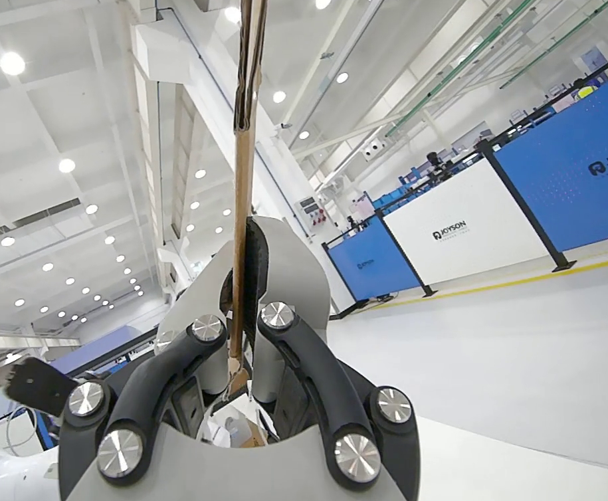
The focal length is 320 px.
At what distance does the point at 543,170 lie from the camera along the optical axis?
249.6 centimetres

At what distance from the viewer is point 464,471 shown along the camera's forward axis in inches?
16.91

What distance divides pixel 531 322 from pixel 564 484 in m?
2.110

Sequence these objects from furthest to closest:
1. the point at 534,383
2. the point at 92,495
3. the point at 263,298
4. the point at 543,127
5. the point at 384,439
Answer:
the point at 543,127
the point at 534,383
the point at 263,298
the point at 384,439
the point at 92,495

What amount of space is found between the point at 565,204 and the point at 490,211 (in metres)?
0.537

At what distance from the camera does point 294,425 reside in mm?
84

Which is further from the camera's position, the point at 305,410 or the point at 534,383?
the point at 534,383

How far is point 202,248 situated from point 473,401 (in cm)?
467.5

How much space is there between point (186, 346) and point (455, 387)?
2.153m

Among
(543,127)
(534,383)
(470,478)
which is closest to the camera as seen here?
(470,478)

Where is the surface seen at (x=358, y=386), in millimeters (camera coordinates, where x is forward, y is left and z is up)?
(83, -12, -34)

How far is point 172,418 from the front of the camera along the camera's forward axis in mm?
71

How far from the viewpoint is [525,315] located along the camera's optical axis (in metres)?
2.231

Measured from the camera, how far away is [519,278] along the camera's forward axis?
2775mm

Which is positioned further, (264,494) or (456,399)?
(456,399)

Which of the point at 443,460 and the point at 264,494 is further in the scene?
the point at 443,460

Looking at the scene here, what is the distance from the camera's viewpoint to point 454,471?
438 mm

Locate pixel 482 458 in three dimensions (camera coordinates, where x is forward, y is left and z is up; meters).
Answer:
(0.434, -0.225, -0.267)

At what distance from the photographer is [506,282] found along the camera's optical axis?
2.885 m

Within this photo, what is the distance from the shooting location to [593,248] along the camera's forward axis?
2517 millimetres

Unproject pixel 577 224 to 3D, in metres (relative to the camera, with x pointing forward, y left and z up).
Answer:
(2.501, -1.971, 0.182)

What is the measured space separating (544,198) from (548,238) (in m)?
0.332

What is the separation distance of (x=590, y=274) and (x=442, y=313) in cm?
108.0
